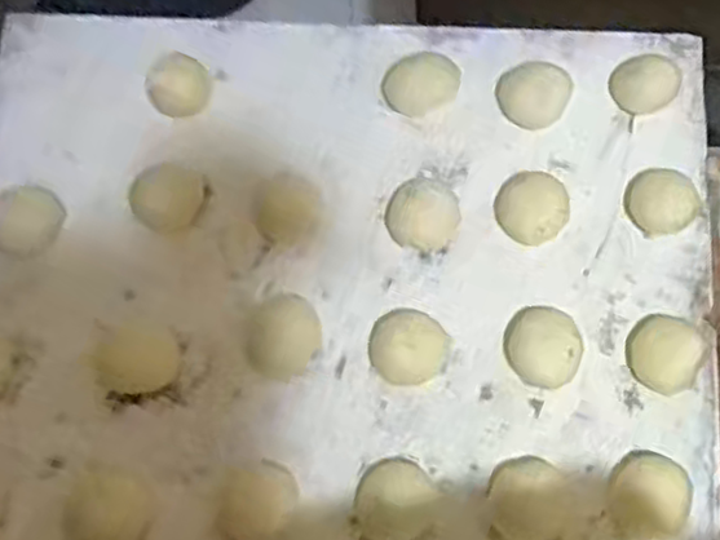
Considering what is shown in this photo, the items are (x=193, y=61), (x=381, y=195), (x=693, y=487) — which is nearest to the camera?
(x=693, y=487)

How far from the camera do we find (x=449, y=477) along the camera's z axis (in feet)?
2.061

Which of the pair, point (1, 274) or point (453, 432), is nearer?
point (453, 432)

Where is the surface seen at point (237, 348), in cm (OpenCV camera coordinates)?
(-8.7, 5.9, 69.1)

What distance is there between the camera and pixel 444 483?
627 millimetres

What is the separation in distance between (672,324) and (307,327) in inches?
10.69

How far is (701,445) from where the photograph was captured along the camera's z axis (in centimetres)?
58.9

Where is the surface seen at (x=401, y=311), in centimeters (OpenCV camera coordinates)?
(3.2, 3.2, 67.2)

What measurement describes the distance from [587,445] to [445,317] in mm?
141

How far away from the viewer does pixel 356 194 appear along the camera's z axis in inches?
28.51

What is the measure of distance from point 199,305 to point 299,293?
2.91 inches

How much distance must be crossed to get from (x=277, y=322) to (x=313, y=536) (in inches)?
6.35

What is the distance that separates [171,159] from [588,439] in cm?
39.9

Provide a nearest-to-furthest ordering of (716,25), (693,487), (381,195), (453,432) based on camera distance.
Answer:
(693,487) < (453,432) < (381,195) < (716,25)

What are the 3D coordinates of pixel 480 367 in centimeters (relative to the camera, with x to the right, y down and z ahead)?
(8.8, 7.1, 64.6)

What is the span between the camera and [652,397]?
0.606 meters

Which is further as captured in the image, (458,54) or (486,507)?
(458,54)

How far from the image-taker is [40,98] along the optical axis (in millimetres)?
796

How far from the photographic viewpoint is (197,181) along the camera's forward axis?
75.4 centimetres

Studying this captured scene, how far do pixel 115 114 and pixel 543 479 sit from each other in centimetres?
44.8

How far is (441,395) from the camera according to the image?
646mm

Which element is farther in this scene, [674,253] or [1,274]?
[1,274]

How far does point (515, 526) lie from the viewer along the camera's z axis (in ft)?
1.987
